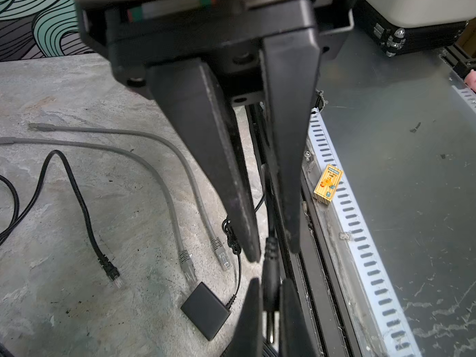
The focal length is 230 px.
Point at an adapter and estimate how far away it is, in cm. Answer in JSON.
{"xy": [206, 309], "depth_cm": 27.8}
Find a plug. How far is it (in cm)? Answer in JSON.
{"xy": [270, 268], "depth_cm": 9.3}
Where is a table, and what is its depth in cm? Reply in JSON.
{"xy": [50, 95], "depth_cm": 48.1}
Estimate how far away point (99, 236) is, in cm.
33.5
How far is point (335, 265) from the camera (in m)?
0.322
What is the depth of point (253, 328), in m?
0.067
